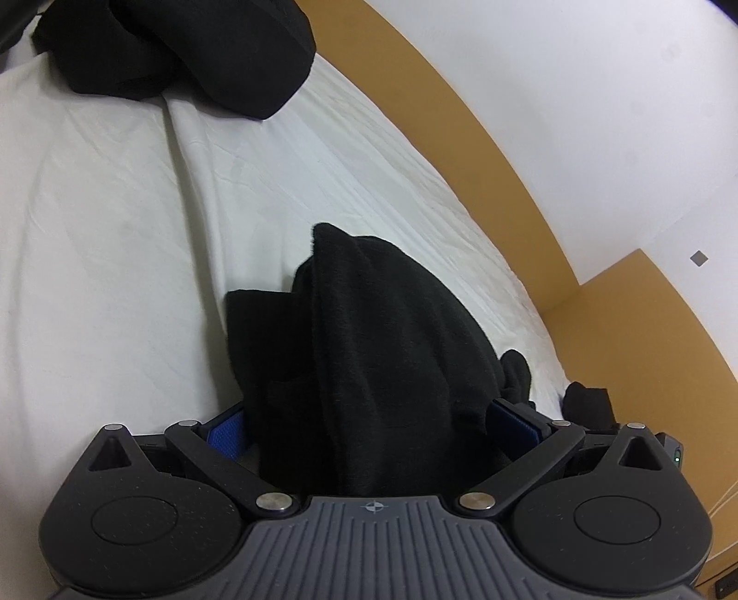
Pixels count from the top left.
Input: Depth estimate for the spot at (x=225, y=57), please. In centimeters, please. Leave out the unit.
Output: 19.8
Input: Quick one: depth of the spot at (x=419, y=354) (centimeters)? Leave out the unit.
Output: 13.7
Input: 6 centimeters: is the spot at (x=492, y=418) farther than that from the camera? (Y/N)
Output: Y
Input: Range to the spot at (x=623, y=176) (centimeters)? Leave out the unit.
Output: 90.4
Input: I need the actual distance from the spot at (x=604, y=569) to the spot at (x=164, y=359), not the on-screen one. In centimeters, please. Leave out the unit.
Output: 16.8
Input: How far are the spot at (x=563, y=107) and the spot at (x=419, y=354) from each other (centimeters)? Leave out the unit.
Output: 106.2
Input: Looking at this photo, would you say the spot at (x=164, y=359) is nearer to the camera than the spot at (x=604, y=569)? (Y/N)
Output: N
